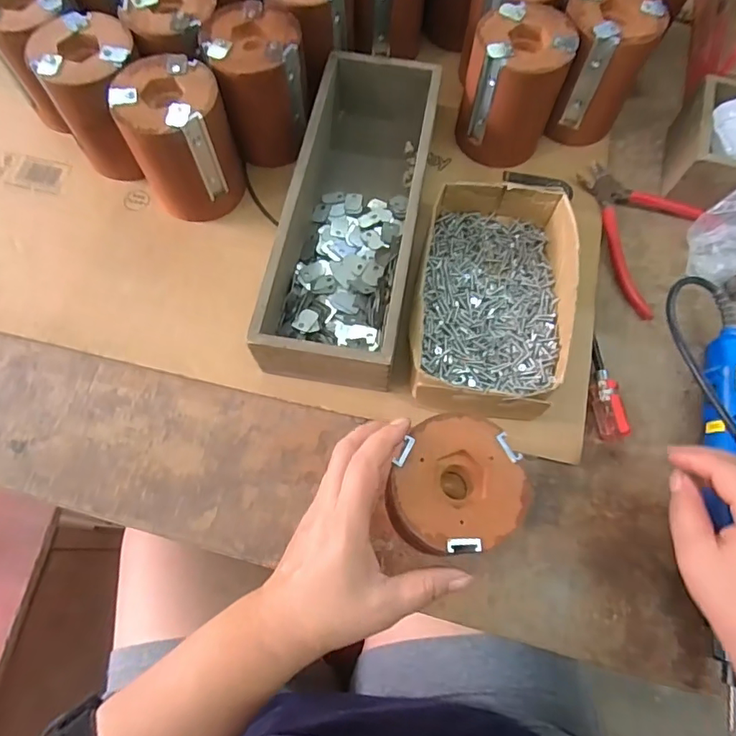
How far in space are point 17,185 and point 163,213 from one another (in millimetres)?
136

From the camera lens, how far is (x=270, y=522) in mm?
370

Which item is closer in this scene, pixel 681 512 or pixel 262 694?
pixel 262 694

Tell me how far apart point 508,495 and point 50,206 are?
457mm

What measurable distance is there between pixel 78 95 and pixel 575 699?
0.607m

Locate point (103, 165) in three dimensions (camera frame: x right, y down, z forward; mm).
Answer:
(-235, -180, 446)

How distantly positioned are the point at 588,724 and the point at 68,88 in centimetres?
63.4

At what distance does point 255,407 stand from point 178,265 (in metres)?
0.145

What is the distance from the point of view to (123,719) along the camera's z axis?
23.9cm

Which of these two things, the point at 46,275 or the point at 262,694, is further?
the point at 46,275

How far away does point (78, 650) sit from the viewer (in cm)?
64.3

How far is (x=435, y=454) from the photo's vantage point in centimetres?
29.2

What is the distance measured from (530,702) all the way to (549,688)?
0.024 meters

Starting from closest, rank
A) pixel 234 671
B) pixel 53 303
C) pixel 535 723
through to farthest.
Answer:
pixel 234 671
pixel 535 723
pixel 53 303

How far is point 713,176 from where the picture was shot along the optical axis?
0.423 m

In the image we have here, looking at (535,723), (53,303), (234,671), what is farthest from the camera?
(53,303)

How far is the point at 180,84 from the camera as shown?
37.7cm

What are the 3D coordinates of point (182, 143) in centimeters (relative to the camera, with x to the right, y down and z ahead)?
(-13.7, -16.6, 37.2)

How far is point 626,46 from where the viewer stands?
0.393 metres

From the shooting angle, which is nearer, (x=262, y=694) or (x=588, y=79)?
(x=262, y=694)

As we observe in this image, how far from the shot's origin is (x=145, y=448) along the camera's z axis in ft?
1.280

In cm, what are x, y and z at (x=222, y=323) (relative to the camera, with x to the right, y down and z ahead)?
(-12.1, -3.7, 41.7)

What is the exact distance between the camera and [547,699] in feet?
1.244
